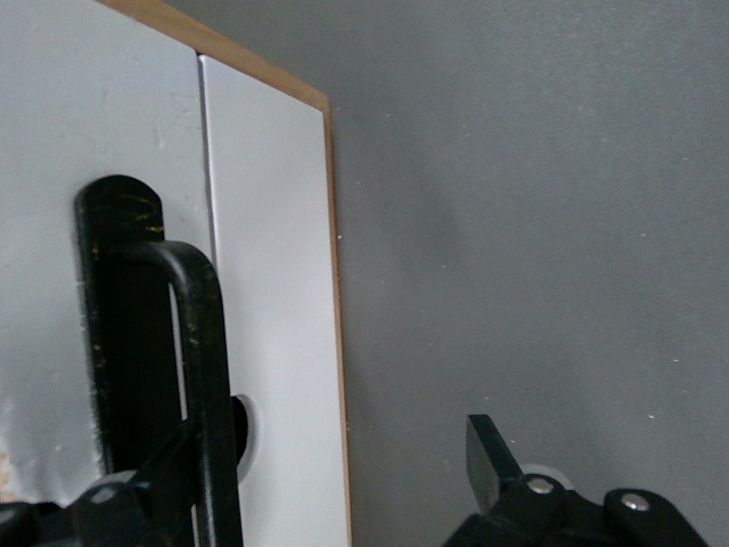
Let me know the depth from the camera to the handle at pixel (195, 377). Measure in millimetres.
131 millimetres
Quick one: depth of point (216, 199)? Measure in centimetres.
18.2 centimetres
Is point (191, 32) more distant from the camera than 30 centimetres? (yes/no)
no
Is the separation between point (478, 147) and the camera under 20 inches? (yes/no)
yes
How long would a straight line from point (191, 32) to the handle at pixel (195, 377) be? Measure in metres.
0.132 metres
